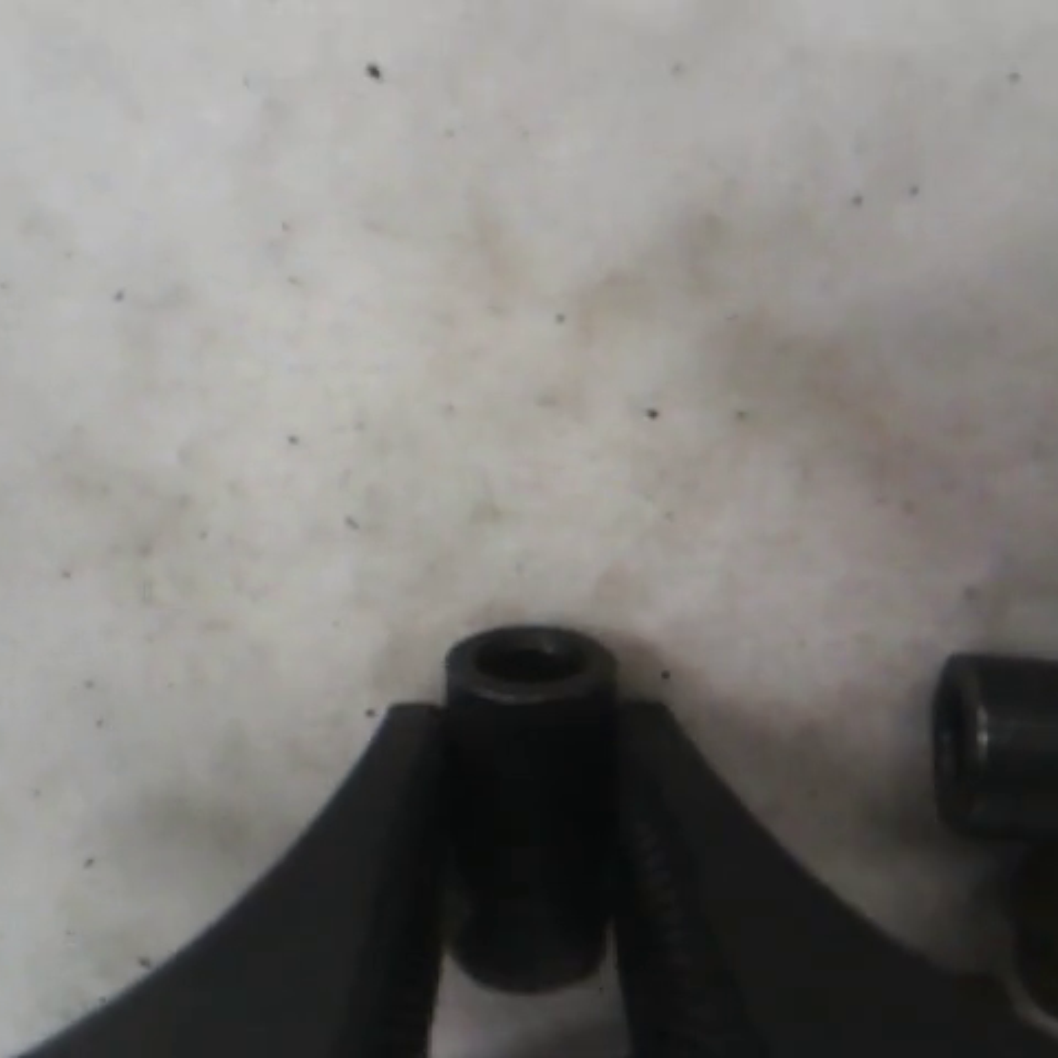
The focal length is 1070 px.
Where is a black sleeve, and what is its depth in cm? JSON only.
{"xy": [525, 796], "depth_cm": 10.3}
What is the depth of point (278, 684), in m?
0.124
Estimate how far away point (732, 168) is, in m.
0.106
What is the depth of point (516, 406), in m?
0.114
